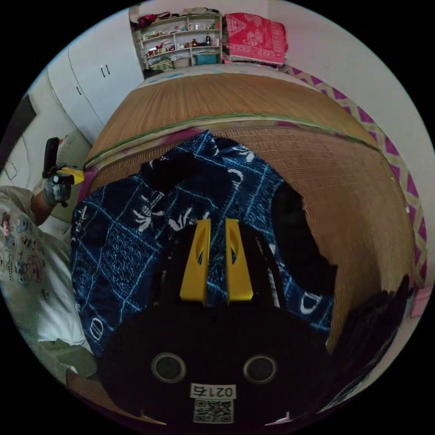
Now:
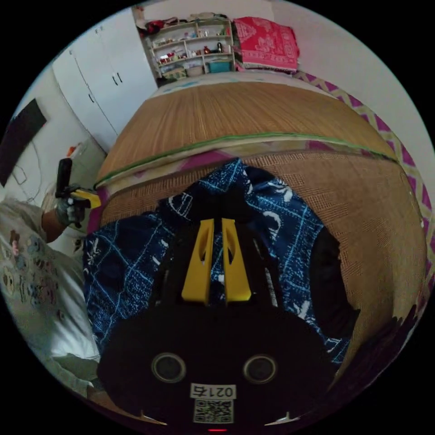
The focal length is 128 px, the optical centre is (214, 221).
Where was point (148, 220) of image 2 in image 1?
[132, 181]
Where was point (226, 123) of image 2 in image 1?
[204, 107]
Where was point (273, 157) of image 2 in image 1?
[241, 130]
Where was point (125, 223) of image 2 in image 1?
[112, 186]
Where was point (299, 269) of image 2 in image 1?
[261, 214]
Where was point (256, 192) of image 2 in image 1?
[221, 154]
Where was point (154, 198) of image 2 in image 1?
[137, 166]
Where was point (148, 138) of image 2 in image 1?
[134, 121]
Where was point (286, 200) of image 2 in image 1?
[248, 160]
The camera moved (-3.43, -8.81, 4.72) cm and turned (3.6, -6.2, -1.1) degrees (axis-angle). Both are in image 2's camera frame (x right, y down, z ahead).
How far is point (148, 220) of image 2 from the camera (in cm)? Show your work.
In image 1: (132, 181)
Lens distortion: too large to triangulate
Depth by eye ≈ 27.0 cm
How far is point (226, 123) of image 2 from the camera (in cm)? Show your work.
In image 1: (204, 107)
Lens distortion: too large to triangulate
Depth by eye ≈ 39.6 cm
